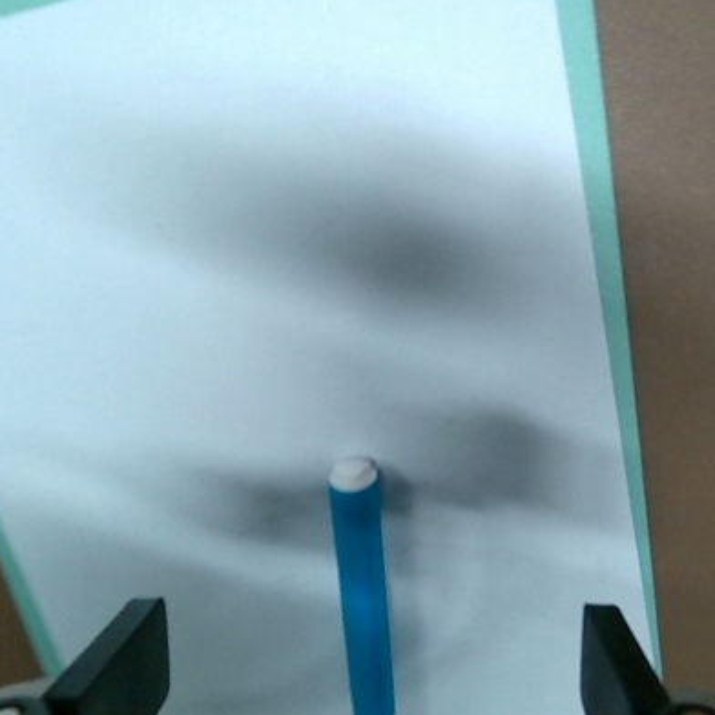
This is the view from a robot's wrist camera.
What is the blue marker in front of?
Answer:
The blue marker is in front of a white sheet with green edges.
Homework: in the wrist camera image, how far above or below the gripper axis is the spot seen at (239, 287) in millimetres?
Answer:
up: 77
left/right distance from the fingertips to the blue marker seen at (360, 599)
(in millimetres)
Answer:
left: 11
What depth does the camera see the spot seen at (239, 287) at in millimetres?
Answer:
215
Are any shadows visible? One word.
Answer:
Yes
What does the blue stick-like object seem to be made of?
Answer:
It seems to be made of plastic.
